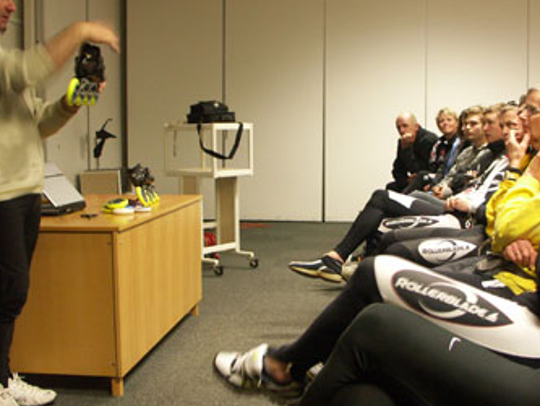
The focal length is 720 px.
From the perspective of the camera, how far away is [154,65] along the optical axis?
7.84 metres

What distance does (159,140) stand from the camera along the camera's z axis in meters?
7.81

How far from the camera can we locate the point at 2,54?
7.46 feet

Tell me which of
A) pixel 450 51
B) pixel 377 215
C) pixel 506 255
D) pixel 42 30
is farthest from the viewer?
pixel 450 51

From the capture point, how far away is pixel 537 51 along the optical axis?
291 inches

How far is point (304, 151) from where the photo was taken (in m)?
7.72

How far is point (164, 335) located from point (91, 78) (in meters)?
1.19

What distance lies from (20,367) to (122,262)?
0.54 metres

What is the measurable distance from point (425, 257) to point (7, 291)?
5.02 ft

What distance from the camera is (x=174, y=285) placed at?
3.26 metres

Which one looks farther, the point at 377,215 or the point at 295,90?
the point at 295,90

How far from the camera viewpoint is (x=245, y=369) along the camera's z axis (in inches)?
72.1

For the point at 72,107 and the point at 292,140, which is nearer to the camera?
the point at 72,107

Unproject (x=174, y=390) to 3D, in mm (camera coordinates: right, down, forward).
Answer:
(-352, 690, 2629)

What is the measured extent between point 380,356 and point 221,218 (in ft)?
13.7

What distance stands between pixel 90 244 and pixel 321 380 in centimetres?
148

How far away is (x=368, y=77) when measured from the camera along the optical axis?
7.57 meters

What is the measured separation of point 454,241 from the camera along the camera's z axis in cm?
280

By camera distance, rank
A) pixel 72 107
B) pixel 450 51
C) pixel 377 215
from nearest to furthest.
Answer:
pixel 72 107
pixel 377 215
pixel 450 51

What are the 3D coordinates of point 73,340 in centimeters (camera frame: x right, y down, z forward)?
(-70, 49, 258)

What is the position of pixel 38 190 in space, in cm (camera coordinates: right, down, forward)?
(-78, -4, 245)

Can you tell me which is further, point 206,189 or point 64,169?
point 206,189

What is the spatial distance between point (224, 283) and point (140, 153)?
11.9ft
